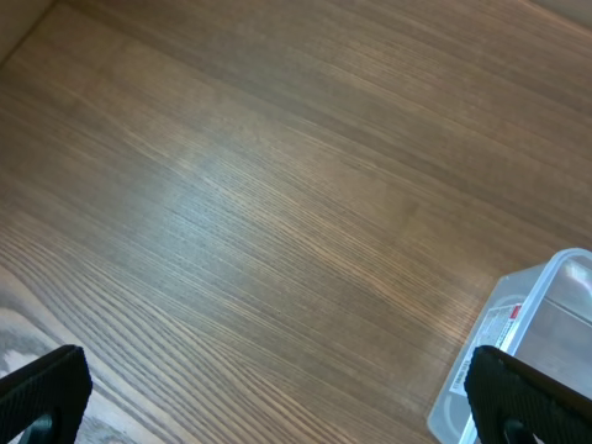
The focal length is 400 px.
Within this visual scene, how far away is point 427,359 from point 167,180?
0.306 metres

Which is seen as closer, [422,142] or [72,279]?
[72,279]

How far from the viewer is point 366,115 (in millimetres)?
429

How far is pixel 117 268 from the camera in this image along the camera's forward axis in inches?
15.13

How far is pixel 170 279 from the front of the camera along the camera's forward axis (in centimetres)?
38.3

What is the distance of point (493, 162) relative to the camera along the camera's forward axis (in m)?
0.419

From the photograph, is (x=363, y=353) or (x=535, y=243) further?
(x=535, y=243)

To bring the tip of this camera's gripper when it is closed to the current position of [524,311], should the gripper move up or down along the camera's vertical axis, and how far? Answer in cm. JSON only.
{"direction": "down", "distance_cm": 2.9}

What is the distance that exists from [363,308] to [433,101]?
0.234 metres

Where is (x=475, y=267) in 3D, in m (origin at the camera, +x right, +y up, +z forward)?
(0.173, -0.044, 0.393)

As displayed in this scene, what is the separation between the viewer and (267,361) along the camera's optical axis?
367 millimetres

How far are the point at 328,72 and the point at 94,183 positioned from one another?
27.6 centimetres

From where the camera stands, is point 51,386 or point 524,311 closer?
point 51,386

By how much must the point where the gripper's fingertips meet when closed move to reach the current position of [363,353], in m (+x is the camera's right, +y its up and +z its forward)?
(0.066, -0.087, 0.276)

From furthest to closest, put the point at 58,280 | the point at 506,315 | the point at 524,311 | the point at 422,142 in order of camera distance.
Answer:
the point at 422,142 → the point at 58,280 → the point at 506,315 → the point at 524,311

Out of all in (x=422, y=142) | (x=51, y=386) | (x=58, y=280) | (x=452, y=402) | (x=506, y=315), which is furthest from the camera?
(x=422, y=142)

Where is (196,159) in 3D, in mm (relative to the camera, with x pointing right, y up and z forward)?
(-103, 65, 412)

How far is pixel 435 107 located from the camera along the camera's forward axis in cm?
43.3

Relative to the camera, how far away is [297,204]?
40.4cm

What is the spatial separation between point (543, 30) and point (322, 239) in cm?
35.1

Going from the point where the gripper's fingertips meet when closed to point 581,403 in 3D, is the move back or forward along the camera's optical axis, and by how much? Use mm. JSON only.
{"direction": "back", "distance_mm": 28}

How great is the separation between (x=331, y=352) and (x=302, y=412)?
0.059 metres

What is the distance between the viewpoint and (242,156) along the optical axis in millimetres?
414

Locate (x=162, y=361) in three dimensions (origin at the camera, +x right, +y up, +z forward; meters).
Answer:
(-0.124, -0.130, 0.365)

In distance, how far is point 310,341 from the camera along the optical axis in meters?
0.373

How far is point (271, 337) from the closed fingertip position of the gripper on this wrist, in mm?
288

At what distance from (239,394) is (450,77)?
0.393 metres
